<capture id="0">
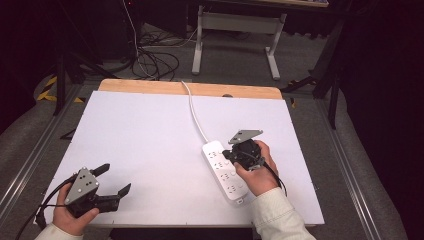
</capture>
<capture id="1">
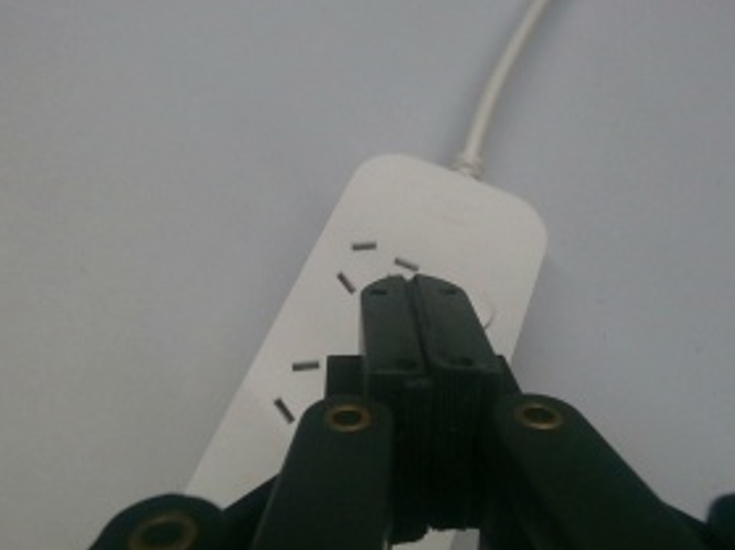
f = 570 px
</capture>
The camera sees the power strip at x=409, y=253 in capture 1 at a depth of one hundred seventy-eight millimetres.
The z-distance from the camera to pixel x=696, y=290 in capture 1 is two hundred twenty millimetres.
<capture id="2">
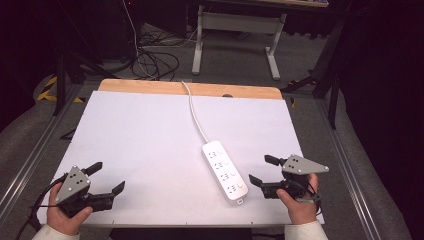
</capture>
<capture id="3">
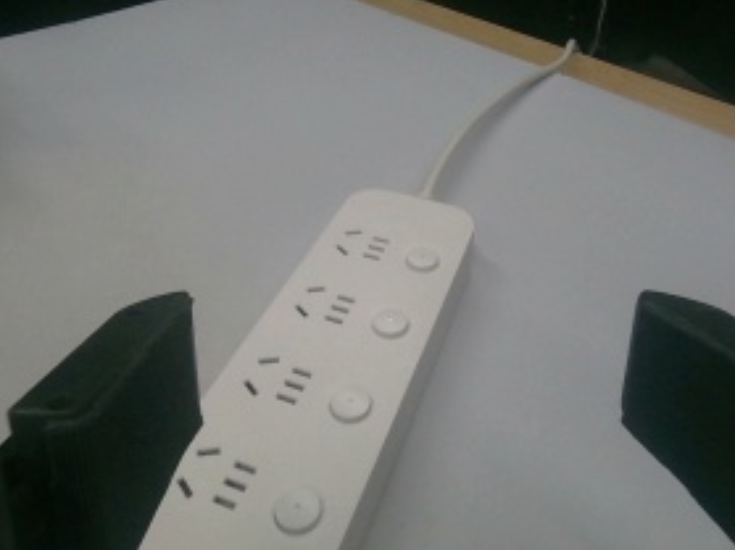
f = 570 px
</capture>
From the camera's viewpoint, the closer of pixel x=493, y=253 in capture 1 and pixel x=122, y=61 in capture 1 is pixel x=493, y=253 in capture 1.
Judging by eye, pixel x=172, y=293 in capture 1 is one hundred ninety-eight millimetres from the camera.
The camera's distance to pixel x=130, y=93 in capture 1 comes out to two hundred thirty-five millimetres.
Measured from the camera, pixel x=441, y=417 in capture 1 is seventy-nine millimetres away.
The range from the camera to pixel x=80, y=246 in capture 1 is two hundred three millimetres.
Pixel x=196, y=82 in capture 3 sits four hundred sixty millimetres from the camera.
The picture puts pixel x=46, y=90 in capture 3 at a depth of four hundred forty-eight millimetres.
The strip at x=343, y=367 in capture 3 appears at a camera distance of two hundred fifteen millimetres.
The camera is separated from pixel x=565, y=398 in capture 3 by two hundred forty-seven millimetres.
